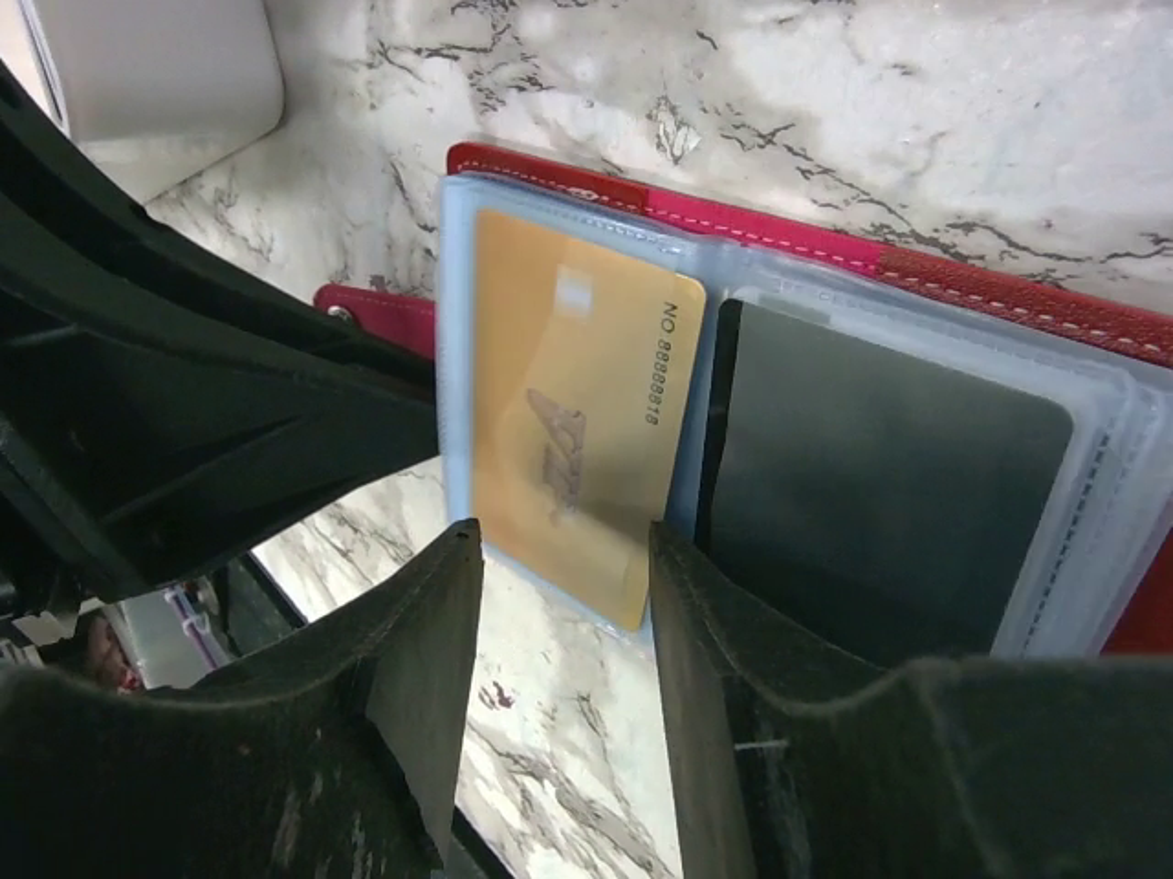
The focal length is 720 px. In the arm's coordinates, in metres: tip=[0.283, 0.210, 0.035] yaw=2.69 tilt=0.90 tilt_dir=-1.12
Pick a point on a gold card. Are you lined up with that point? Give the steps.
Gold card: at (589, 330)
Where the gripper would land if lowered straight down: (599, 521)
Gap right in the picture ≈ 0.001 m
Gap up in the picture ≈ 0.042 m
Picture right, in the arm's axes = (cos(yaw), sin(yaw)) = (cos(2.69), sin(2.69)) = (-0.900, 0.436)
Picture up, in the arm's axes = (-sin(yaw), cos(yaw)) = (-0.436, -0.900)
Move = gap right × picture right + gap up × picture up = 0.001 × (-0.900, 0.436) + 0.042 × (-0.436, -0.900) = (-0.019, -0.037) m
New position = tip + move = (0.283, 0.210) + (-0.019, -0.037) = (0.264, 0.173) m
Length of the move = √((-0.019)² + (-0.037)²) = 0.042 m
Lined up (within 0.02 m)? 0.042 ≥ 0.02, so no
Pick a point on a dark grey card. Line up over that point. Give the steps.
Dark grey card: at (882, 477)
Where the gripper would land if lowered straight down: (599, 521)
Gap right in the picture ≈ 0.061 m
Gap up in the picture ≈ 0.031 m
Picture right, in the arm's axes = (cos(yaw), sin(yaw)) = (cos(2.69), sin(2.69)) = (-0.900, 0.436)
Picture up, in the arm's axes = (-sin(yaw), cos(yaw)) = (-0.436, -0.900)
Move = gap right × picture right + gap up × picture up = 0.061 × (-0.900, 0.436) + 0.031 × (-0.436, -0.900) = (-0.068, -0.001) m
New position = tip + move = (0.283, 0.210) + (-0.068, -0.001) = (0.215, 0.209) m
Length of the move = √((-0.068)² + (-0.001)²) = 0.068 m
Lined up before the move (within 0.02 m)? 0.068 ≥ 0.02, so no
